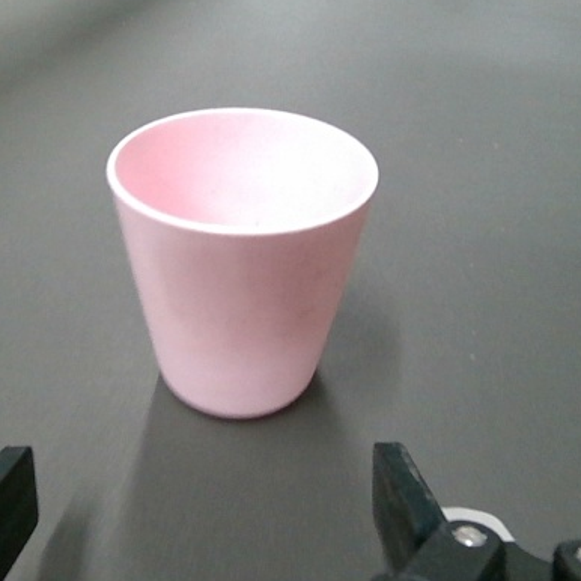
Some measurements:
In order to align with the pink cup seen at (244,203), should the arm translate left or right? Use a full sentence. Relative to my fingers, the pink cup seen at (244,203) is on my right.
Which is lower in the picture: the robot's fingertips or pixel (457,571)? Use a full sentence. In the picture, pixel (457,571) appears lower than the robot's fingertips.
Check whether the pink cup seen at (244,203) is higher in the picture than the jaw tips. Yes.
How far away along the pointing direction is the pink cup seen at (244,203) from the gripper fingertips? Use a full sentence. The approach-axis offset between the TCP and the pink cup seen at (244,203) is 4.9 cm.
